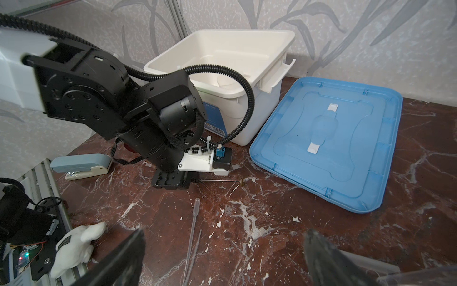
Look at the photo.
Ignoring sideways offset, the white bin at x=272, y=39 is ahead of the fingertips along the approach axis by 15 in.
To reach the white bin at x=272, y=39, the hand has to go right.
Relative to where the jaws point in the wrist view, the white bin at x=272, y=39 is 5 in up.
